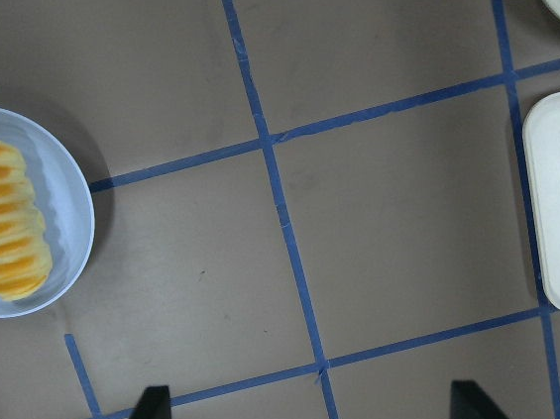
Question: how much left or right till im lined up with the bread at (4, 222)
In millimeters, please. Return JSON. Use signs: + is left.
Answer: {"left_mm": 254}

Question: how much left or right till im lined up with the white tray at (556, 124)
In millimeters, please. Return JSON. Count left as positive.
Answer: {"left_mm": -261}

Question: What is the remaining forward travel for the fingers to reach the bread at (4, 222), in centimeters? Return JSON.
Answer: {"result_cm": 25.7}

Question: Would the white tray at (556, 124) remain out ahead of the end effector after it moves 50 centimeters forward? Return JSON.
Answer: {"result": false}

